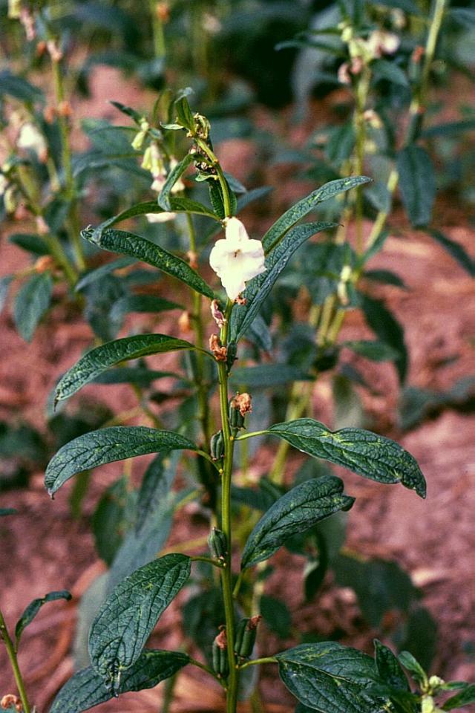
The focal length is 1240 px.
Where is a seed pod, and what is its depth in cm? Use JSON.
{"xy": [220, 655], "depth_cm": 52.4}
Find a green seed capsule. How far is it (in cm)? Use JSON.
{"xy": [246, 636], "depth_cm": 52.3}
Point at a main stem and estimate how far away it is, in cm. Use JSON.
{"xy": [226, 523], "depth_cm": 50.3}
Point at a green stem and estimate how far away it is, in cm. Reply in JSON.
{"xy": [67, 162], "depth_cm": 70.8}
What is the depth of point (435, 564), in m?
0.854
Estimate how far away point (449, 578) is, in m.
0.838
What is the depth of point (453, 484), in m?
0.925
